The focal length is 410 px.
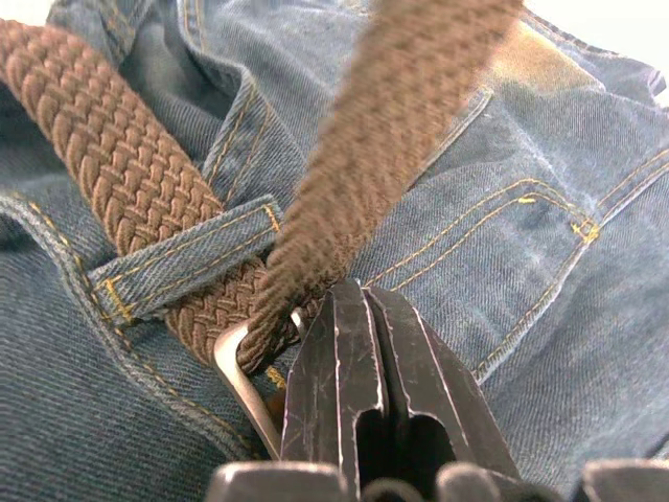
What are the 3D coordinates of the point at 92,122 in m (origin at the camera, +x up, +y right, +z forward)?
(0.032, -0.059, 0.098)

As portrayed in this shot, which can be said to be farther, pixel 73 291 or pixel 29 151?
pixel 29 151

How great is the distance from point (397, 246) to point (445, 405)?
0.260ft

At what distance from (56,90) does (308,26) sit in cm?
14.7

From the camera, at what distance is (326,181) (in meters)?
0.069

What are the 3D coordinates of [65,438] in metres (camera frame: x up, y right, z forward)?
(-0.040, -0.059, 0.087)

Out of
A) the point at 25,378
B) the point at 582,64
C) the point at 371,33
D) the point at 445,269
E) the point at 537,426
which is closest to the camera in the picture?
the point at 371,33

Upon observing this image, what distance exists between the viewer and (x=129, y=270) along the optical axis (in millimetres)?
93

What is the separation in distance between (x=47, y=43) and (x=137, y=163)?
3.7cm

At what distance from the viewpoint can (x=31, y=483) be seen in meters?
0.083

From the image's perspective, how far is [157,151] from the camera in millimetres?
105

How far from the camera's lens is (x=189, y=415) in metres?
0.092

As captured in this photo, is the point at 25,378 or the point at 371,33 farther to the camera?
the point at 25,378

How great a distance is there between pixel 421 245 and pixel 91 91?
4.17 inches

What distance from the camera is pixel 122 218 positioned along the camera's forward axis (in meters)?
0.095

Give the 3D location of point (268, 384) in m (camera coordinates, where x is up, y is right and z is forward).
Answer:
(-0.031, -0.016, 0.095)

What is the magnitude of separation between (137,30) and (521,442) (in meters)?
0.193

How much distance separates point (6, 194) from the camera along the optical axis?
0.304 ft

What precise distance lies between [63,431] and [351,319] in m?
0.069

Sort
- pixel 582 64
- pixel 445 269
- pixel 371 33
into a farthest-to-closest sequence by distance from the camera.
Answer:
pixel 582 64 > pixel 445 269 > pixel 371 33

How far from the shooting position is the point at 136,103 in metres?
0.108

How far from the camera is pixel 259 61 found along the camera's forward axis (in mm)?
178

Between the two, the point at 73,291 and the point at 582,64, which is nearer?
the point at 73,291
